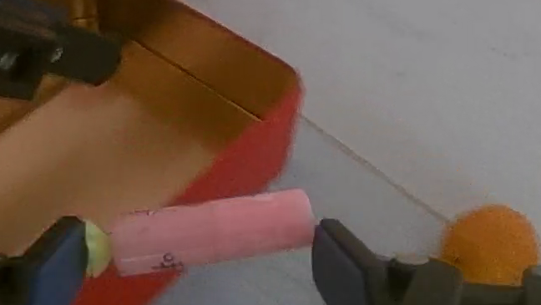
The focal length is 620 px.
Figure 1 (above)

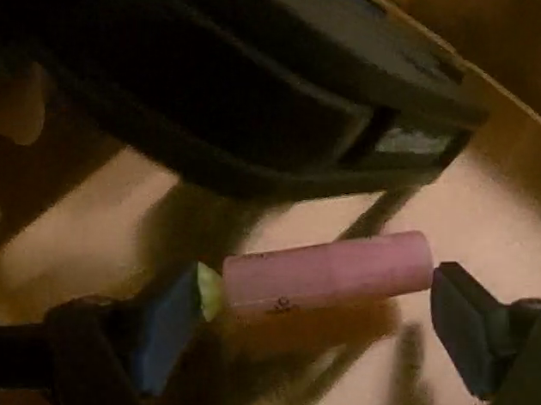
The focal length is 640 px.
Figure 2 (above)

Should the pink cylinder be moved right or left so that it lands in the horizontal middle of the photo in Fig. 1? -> right
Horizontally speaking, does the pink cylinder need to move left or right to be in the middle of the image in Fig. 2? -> left
